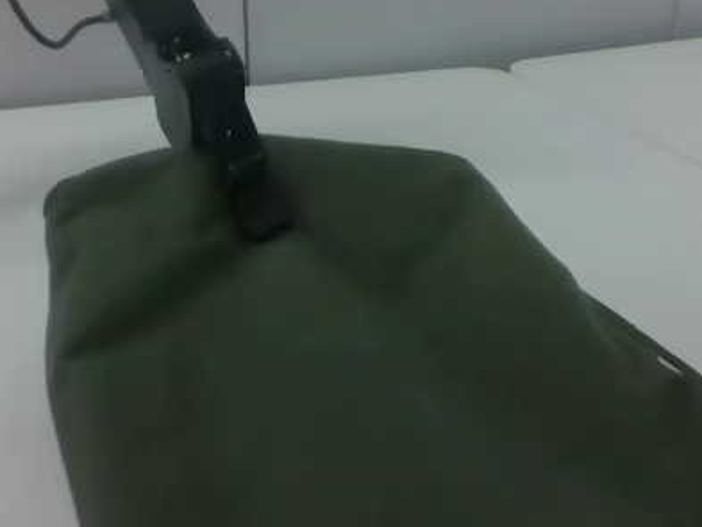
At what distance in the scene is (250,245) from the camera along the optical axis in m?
0.497

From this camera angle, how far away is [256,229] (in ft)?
1.640

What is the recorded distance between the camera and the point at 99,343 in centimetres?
42.8

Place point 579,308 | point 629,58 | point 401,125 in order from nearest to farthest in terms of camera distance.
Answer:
point 579,308 → point 401,125 → point 629,58

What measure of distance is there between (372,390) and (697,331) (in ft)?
0.531

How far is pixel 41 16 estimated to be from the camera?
29.96 inches

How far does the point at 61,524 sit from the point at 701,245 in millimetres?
353

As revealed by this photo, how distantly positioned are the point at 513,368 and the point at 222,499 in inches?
4.98

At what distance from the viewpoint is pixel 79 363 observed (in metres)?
0.418

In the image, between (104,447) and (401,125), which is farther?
(401,125)

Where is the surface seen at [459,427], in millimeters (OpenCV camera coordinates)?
(38, 58, 385)

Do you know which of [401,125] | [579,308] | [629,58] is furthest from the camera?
[629,58]

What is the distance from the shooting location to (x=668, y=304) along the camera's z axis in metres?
0.499

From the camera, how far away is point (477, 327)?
0.440 m

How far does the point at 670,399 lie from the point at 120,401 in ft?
0.652

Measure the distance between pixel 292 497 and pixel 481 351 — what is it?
0.110 meters

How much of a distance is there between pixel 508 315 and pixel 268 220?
4.92 inches

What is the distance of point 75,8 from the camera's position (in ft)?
2.514

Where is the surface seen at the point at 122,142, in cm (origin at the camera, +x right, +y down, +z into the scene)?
(-15.0, -8.0, 70.4)

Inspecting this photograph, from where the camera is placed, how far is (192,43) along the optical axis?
0.484 metres

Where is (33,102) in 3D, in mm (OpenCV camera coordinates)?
(-232, -118, 783)

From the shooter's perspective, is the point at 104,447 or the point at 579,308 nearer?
the point at 104,447
